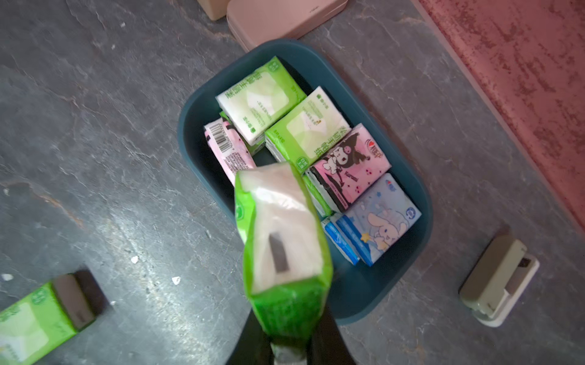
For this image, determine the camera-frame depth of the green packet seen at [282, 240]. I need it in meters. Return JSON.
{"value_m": 0.063}
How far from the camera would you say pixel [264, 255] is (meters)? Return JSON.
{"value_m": 0.060}
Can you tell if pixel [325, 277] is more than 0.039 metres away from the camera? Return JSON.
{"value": true}
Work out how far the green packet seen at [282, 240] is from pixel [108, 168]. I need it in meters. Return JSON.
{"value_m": 0.259}
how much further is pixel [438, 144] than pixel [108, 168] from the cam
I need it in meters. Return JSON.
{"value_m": 0.062}
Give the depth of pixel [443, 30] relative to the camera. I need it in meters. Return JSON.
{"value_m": 0.334}
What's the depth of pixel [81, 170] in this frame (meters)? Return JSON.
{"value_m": 0.223}
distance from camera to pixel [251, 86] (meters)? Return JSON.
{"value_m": 0.199}
